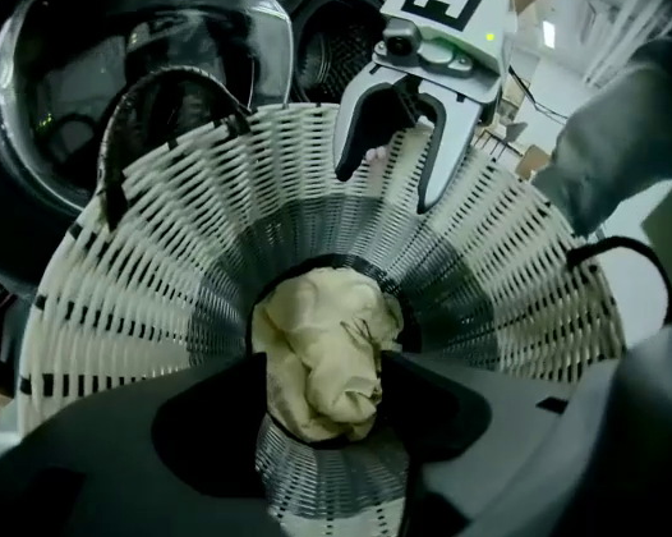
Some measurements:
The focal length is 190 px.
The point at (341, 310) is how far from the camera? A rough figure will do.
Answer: Roughly 13 inches.
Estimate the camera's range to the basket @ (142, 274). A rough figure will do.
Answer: Around 4 inches.
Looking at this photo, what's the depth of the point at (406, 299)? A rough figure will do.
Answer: The depth is 15 inches.
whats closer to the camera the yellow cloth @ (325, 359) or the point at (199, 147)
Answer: The point at (199, 147) is the nearer one.
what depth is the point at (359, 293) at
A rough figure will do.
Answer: Depth: 14 inches.
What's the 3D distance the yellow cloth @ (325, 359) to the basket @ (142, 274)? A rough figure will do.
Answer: Around 10 inches, point to point.
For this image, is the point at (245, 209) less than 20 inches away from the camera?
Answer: Yes.
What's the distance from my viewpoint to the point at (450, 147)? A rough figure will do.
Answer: About 5 inches from the camera.
